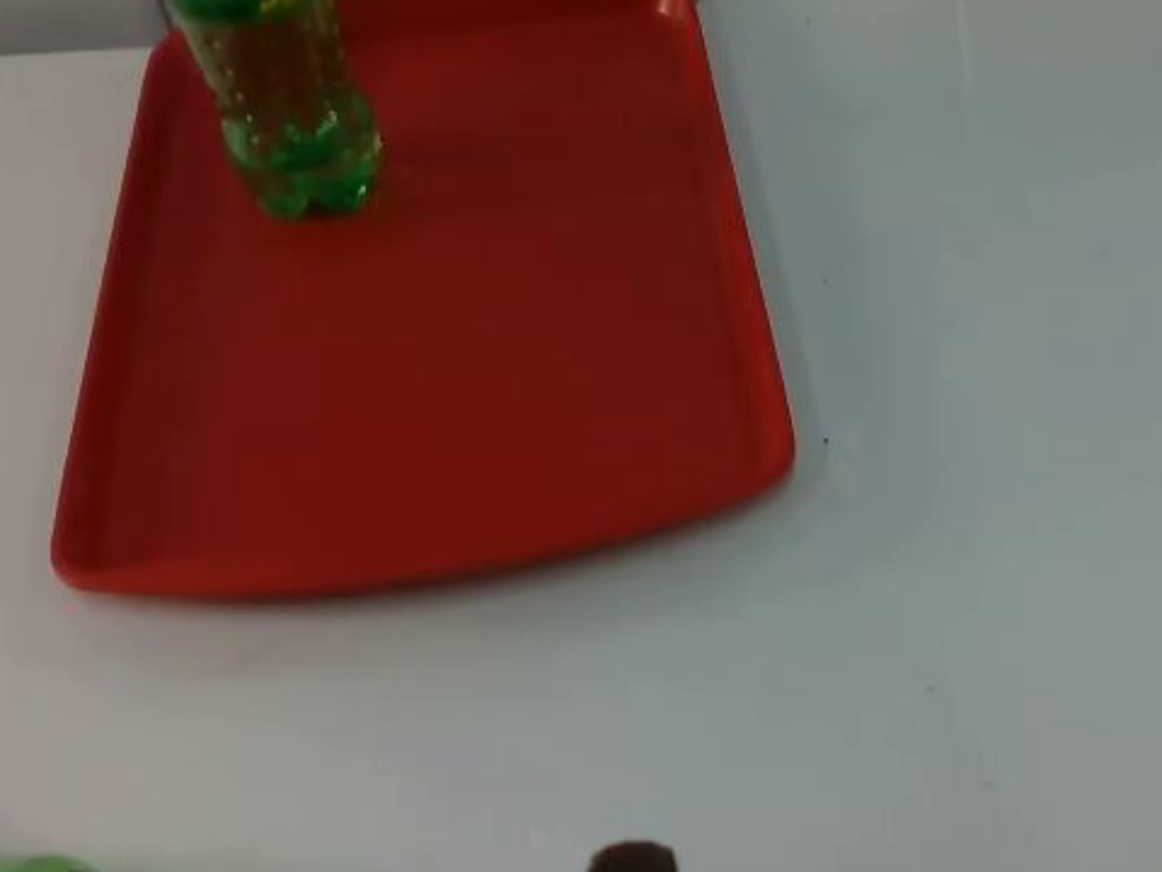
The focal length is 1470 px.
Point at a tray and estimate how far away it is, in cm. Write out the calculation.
Pixel: (453, 376)
Edges: (92, 328), (738, 205)
Size in pixels = √((738 - 92)² + (328 - 205)²) = 658 px
Actual size ≈ 25.7 cm
Distance = focal length × actual size / size in pixels = 1470 × 25.7 / 658 = 57.4 cm
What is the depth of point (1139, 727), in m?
0.444
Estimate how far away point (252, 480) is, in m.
0.532
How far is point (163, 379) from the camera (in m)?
0.569
